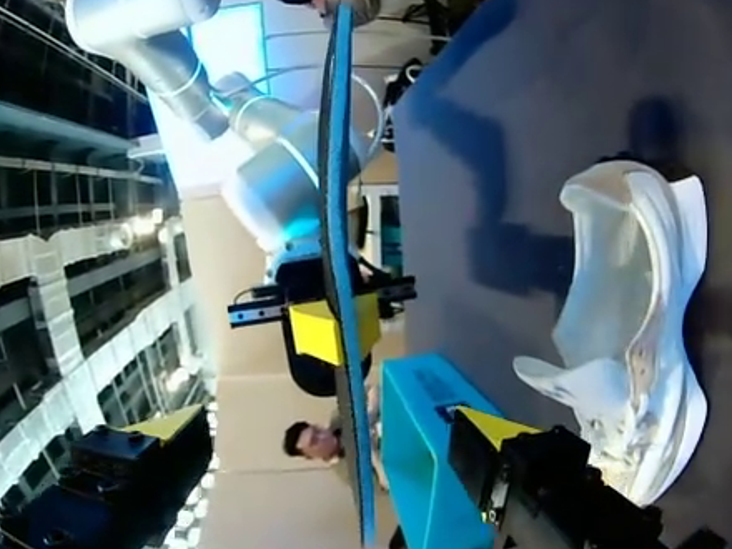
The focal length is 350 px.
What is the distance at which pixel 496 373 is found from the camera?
0.53 meters

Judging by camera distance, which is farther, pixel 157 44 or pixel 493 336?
pixel 493 336

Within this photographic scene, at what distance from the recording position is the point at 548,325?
0.40m

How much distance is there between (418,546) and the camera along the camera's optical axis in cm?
52.3

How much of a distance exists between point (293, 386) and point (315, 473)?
2.400 feet

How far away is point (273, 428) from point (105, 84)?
256.40 inches

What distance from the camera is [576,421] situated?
328mm

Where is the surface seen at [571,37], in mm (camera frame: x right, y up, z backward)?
(228, 252, -265)

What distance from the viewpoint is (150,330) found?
5909 mm

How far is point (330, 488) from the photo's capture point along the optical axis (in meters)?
2.06

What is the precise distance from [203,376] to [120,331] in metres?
2.68

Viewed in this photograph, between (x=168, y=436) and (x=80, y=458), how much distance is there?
0.03 m

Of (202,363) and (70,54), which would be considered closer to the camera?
(70,54)

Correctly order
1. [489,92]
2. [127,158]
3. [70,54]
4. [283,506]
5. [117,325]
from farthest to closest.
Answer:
[127,158]
[117,325]
[70,54]
[283,506]
[489,92]

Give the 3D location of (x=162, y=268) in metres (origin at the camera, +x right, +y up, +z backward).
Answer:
(-4.534, 0.144, -6.934)

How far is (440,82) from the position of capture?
2.046ft

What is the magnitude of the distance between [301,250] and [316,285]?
9.7 centimetres

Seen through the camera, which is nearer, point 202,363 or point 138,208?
point 138,208

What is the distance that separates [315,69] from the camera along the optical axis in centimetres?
190.3

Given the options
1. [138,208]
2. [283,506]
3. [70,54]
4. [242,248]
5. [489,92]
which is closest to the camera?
[489,92]

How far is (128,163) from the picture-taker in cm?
563.4

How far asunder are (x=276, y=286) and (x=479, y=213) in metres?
0.42

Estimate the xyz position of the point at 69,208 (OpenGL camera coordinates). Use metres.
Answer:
(-4.767, 1.109, -4.131)
